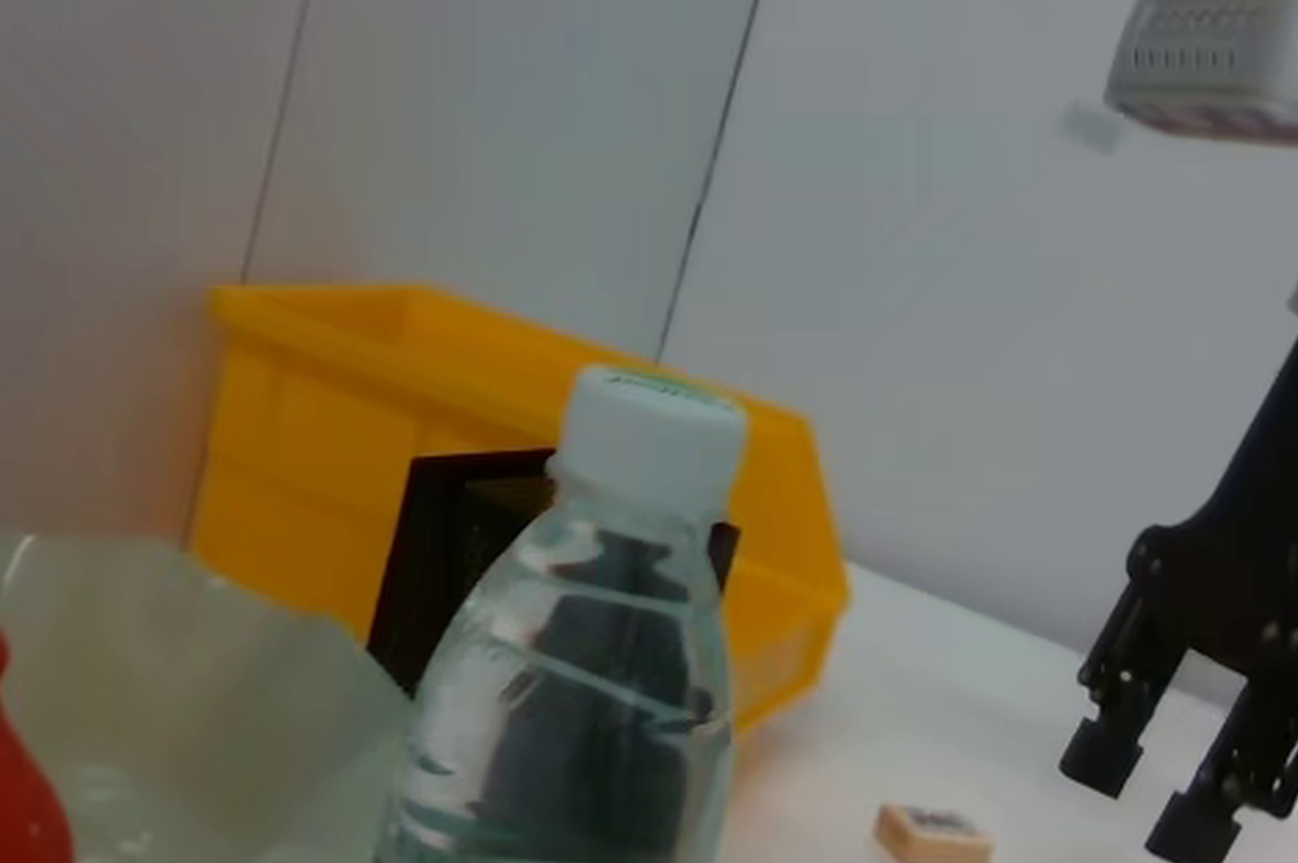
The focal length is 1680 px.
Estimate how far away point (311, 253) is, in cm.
67.8
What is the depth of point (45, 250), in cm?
55.1
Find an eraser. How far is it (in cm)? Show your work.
Location: (928, 836)
Edge pixels: (873, 832), (993, 851)
Apparent size = √((993 − 873)² + (851 − 832)²) = 121 px
Physical size ≈ 3.9 cm
Depth = focal length × physical size ÷ apparent size = 1680 × 3.9 ÷ 121 = 54.1 cm
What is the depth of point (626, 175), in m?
0.903
